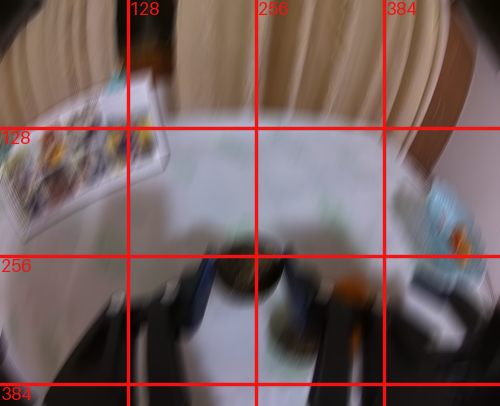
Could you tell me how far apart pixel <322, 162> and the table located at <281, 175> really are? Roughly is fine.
94 mm
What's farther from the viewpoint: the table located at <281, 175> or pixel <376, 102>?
pixel <376, 102>
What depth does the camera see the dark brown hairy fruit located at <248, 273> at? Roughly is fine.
103 mm
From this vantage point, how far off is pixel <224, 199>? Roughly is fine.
235 mm
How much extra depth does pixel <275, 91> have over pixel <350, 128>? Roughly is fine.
96 mm
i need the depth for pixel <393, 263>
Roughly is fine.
190 mm
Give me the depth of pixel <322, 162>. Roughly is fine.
312 mm
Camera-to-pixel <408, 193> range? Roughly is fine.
296 mm
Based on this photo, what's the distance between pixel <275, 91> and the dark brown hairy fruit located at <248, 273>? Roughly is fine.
599 mm
